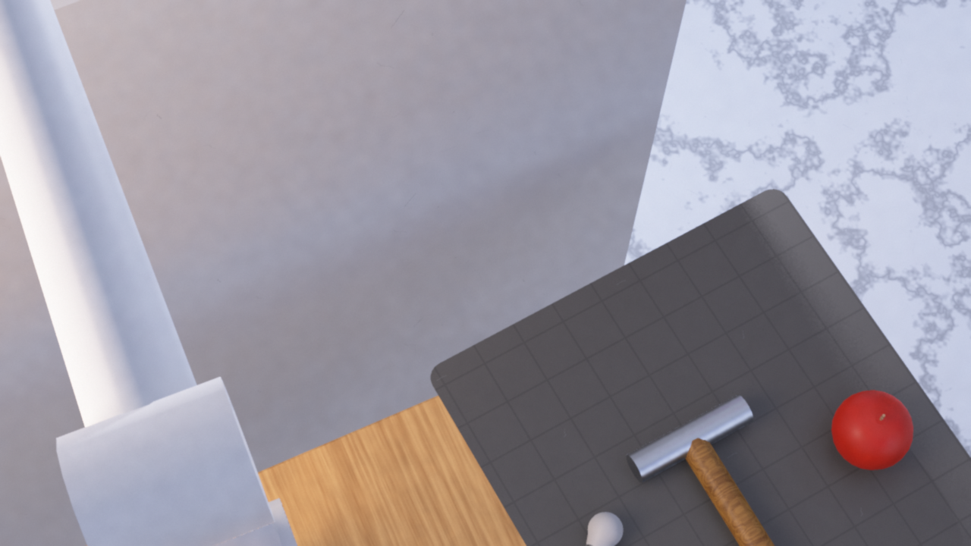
### What's the depth to the hammer at (706,465)?
1.36 meters or so.

### Find the distance between point (340,374) and the camera.
Somewhere near 1.84 meters.

### Which is more close to camera, point (134,177) or point (595,208)?
Should be point (134,177).

### Point (271,506): less than 0.6 meters from camera? Answer yes or no.
no

### Find the distance between point (699,268) and the camera.
Depth: 1.46 meters.

### In this picture, how far from the camera is point (837,410)?
Estimated at 1.37 meters.

### Estimate the camera's range to point (550,14).
The camera is 1.31 meters from point (550,14).

